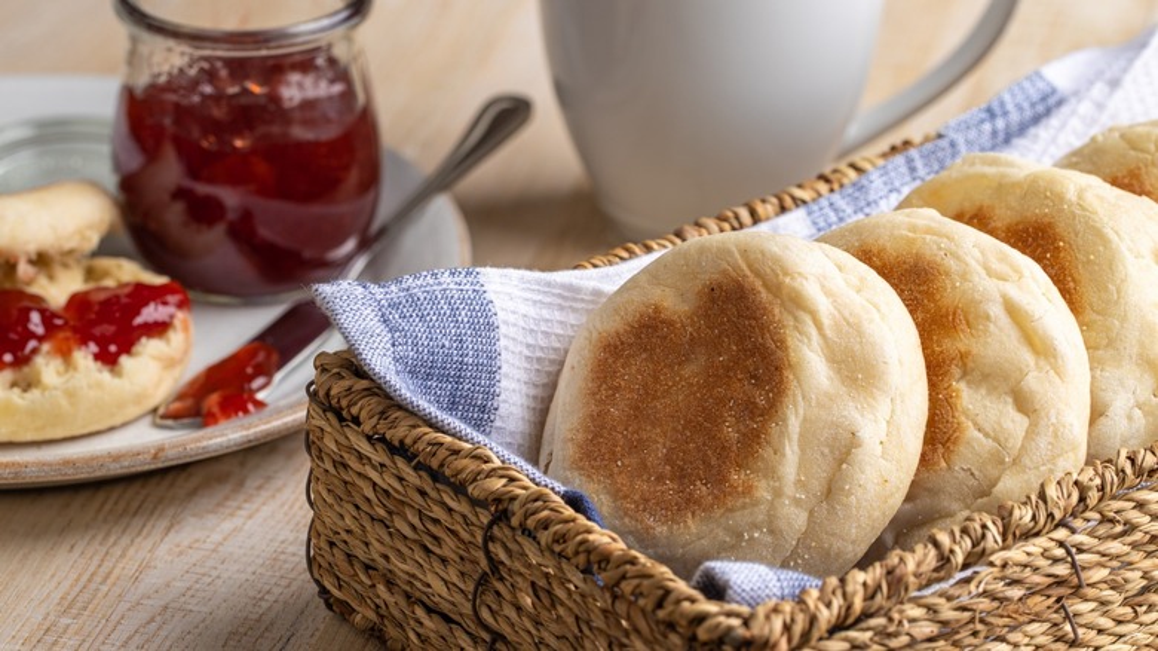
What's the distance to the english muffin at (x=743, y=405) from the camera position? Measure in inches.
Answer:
19.2 in from the camera.
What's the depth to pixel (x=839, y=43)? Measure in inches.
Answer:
25.5 in.
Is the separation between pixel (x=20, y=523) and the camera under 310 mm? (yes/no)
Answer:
no
